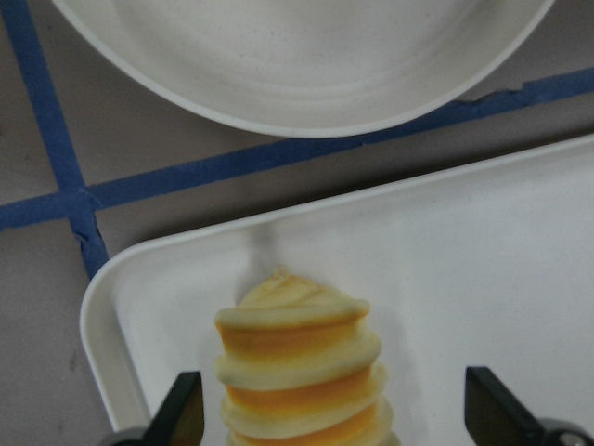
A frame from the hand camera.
How far off is the plate at 310,69 from the hand's fingertips? Give it in cm. Roughly is fine. Number only. Answer: 12
